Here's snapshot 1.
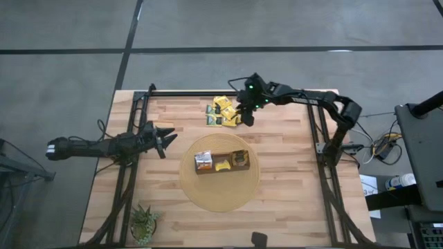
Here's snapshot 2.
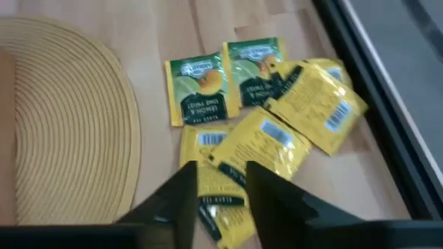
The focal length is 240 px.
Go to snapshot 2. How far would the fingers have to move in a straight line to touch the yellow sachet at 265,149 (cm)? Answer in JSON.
{"answer_cm": 10.9}
